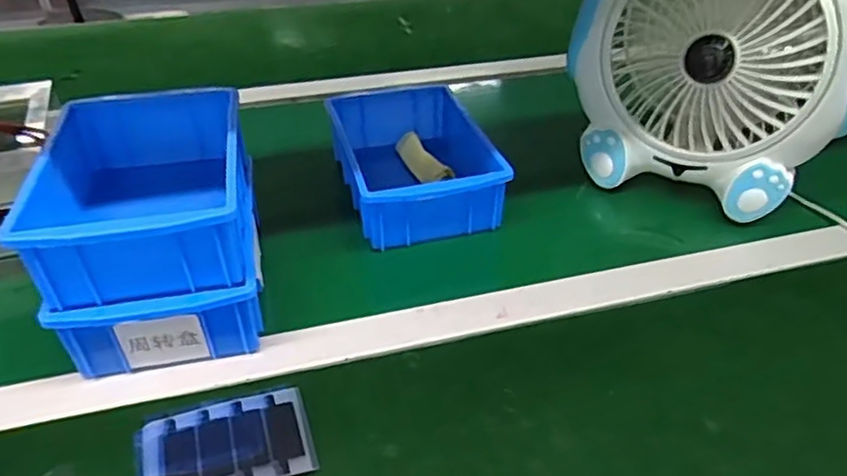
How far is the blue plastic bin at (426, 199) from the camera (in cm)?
64.2
